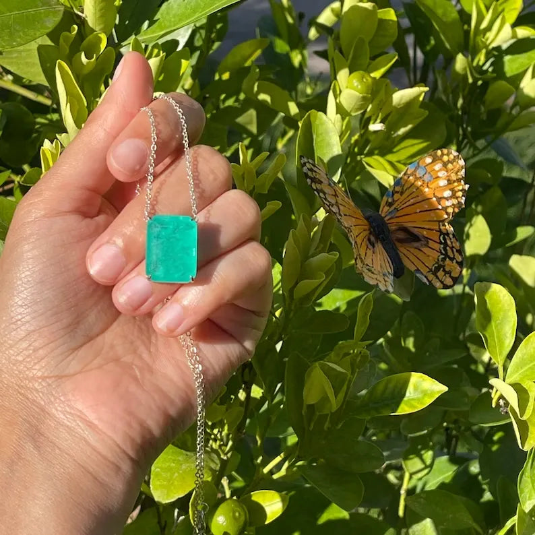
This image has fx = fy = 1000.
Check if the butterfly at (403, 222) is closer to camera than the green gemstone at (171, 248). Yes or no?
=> no
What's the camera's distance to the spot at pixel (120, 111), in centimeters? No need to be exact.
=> 36 centimeters, roughly.
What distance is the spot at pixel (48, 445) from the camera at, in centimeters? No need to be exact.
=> 36 centimeters or so.
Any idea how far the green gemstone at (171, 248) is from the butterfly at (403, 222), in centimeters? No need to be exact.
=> About 15 centimeters apart.
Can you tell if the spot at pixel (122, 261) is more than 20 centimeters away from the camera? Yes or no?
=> yes
